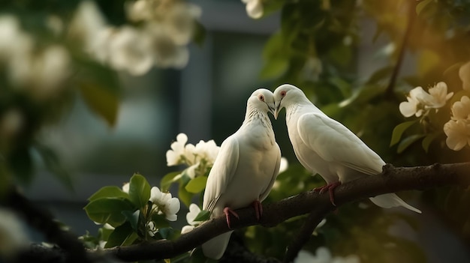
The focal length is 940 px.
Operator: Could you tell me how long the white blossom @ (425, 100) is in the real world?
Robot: 0.09 m.
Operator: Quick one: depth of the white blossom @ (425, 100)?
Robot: 1.43 m.
